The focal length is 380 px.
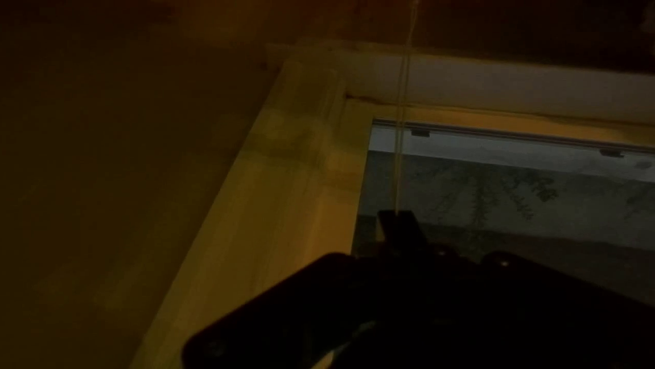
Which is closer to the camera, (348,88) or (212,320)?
(212,320)

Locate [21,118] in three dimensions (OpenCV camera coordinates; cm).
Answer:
(-44.1, -9.5, 54.9)

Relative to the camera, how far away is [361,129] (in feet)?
1.938

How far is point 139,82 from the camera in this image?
0.617 m

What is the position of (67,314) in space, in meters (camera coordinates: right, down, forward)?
(-0.238, 0.119, 0.348)

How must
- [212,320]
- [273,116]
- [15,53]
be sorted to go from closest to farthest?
[212,320], [273,116], [15,53]

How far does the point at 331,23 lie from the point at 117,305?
0.597m

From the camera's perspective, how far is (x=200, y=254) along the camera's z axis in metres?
0.363

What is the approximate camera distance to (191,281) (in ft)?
1.129

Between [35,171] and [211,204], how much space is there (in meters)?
0.235

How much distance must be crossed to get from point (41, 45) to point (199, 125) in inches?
16.33

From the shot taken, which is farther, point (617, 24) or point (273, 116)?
point (617, 24)

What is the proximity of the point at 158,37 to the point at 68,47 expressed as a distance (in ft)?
0.513

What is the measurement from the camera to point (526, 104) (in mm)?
606

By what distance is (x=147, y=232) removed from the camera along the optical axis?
0.412m

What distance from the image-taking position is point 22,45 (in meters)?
0.701

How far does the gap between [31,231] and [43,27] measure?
0.552 meters

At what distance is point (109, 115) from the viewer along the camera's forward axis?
0.556 metres

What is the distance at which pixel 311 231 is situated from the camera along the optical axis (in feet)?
1.427

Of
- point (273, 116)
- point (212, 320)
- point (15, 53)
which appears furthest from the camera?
point (15, 53)

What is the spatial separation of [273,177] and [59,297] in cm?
23.8

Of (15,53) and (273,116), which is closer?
(273,116)

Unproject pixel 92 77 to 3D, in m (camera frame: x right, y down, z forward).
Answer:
(-0.387, -0.176, 0.626)
